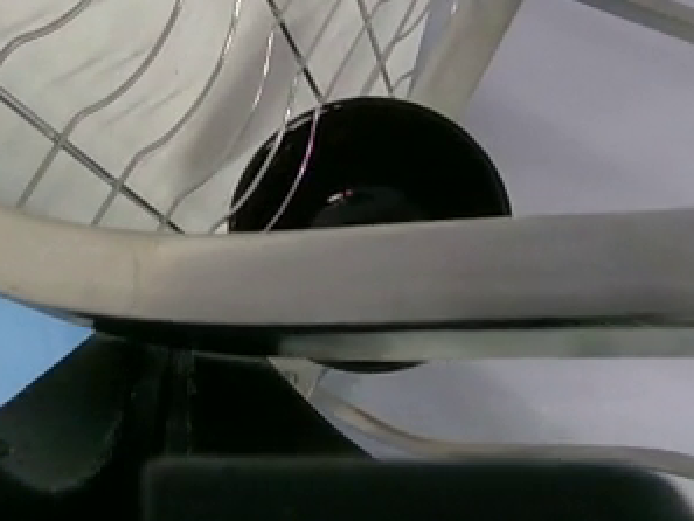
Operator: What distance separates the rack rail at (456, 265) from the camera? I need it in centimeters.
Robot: Somewhere near 8.1 centimeters.
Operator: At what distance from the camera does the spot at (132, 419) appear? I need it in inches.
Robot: About 3.3 inches from the camera.
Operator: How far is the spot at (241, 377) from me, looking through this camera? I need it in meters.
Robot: 0.094 meters, roughly.
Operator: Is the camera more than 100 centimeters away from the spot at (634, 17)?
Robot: No
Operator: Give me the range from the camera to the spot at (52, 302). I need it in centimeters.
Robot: The camera is 8.8 centimeters from the spot at (52, 302).
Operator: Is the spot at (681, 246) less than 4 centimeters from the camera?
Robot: No
